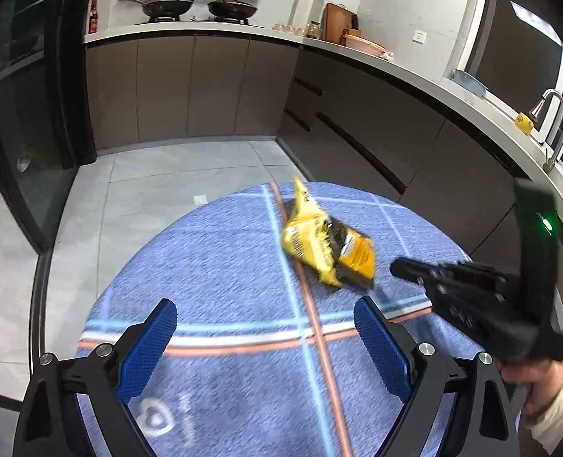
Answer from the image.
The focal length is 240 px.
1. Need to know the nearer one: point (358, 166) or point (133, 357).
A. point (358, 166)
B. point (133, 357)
B
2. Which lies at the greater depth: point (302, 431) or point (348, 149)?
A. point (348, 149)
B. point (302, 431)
A
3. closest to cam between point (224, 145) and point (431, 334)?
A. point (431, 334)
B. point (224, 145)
A
